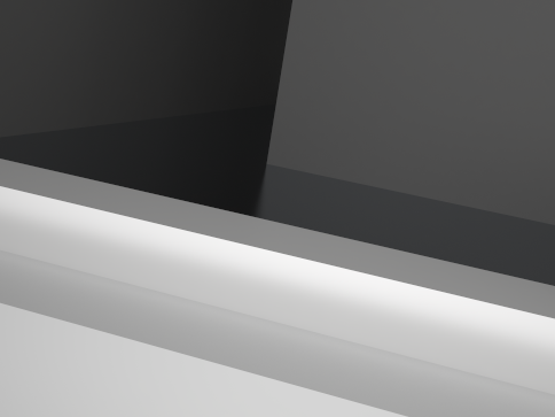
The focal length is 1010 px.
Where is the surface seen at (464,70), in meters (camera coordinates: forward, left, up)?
(6.47, -1.22, 0.88)

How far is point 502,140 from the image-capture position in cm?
644

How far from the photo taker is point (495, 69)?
21.0ft

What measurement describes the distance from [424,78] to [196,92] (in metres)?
3.00

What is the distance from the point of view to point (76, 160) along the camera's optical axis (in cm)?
618

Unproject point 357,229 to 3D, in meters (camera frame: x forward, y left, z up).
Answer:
(5.46, -0.42, -0.11)

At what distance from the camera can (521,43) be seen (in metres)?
6.31

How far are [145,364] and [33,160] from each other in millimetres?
4838

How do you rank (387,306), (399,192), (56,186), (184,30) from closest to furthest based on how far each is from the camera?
1. (387,306)
2. (56,186)
3. (399,192)
4. (184,30)

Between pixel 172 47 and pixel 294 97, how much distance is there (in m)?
1.87

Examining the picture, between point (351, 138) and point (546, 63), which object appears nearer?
point (546, 63)

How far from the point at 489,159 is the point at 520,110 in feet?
1.22

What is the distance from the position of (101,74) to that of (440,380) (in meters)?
6.89

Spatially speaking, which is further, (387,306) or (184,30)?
(184,30)

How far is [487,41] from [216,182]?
195cm

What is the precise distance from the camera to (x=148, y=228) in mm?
956

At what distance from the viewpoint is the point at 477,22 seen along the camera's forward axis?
639cm

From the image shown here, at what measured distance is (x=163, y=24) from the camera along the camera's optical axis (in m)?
8.17

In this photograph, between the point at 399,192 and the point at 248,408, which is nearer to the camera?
the point at 248,408

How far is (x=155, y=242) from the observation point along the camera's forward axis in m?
0.96

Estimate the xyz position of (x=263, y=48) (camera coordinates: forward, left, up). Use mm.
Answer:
(10240, 154, 1609)

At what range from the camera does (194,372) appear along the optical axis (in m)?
1.32

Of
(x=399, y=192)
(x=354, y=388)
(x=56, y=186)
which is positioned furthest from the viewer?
(x=399, y=192)
